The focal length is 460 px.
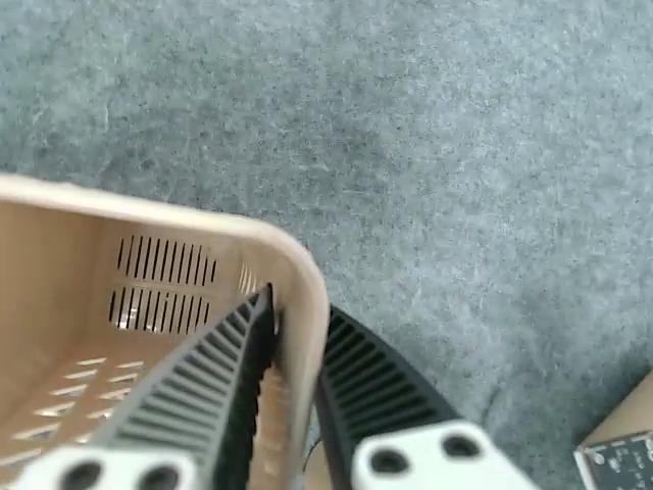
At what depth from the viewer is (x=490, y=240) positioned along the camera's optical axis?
0.941 feet

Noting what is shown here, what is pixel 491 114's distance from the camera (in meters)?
0.291

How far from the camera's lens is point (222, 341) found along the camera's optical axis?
0.350 feet

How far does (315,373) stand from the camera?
102 mm

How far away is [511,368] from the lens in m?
0.287

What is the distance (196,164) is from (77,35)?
87mm

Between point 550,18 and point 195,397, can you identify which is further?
point 550,18

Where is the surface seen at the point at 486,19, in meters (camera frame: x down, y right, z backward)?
(-0.144, 0.103, -0.295)

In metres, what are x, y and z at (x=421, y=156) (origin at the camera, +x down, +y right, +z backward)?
(-0.054, 0.058, -0.277)

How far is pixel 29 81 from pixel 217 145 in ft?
0.314

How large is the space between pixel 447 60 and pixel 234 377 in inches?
9.99

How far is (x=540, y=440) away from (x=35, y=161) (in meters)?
0.329

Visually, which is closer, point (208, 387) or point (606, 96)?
point (208, 387)

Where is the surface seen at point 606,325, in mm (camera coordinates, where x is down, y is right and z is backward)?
(52, 187, -307)

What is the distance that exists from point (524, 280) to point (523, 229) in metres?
0.032

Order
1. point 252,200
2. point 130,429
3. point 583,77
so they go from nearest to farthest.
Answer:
point 130,429, point 252,200, point 583,77

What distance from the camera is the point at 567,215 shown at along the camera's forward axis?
0.303 meters

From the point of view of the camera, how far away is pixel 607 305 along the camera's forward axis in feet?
1.010

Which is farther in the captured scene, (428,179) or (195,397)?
(428,179)

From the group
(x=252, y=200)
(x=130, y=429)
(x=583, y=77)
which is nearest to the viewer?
(x=130, y=429)

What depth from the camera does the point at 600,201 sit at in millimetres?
310

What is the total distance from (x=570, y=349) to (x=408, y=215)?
14.0cm

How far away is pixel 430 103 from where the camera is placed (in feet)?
0.918
